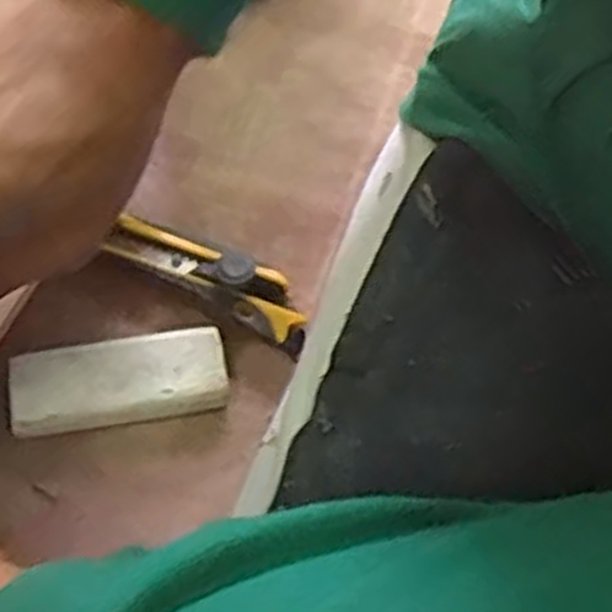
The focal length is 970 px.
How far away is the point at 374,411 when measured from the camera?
0.31 metres

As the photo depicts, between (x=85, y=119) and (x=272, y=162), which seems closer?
(x=85, y=119)

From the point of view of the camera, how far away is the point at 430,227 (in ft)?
1.08

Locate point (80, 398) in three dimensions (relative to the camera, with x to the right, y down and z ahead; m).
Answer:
(-0.108, 0.044, 0.461)

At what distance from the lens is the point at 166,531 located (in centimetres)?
45.0

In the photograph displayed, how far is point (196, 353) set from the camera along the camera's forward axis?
0.47 meters

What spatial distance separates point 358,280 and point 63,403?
0.19m

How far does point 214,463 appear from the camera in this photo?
1.533ft

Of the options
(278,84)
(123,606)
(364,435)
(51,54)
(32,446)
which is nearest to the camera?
(123,606)

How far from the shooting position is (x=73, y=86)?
33.3 centimetres

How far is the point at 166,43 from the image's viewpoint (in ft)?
1.17

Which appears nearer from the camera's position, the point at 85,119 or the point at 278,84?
the point at 85,119

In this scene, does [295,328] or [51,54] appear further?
[295,328]

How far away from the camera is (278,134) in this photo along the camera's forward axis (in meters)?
0.57

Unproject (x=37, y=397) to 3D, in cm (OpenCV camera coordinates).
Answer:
(-12.7, 4.3, 45.7)

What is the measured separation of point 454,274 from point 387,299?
2.3 cm

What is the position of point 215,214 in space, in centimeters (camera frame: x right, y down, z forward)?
(-5.0, -5.0, 53.5)

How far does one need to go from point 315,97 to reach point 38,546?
30.3cm

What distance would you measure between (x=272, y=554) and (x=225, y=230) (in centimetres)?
30.3

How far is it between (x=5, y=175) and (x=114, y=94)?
48 millimetres

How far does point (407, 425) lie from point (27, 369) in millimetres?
236

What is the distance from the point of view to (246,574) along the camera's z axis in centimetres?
24.7

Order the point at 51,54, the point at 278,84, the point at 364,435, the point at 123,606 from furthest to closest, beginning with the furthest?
the point at 278,84, the point at 51,54, the point at 364,435, the point at 123,606
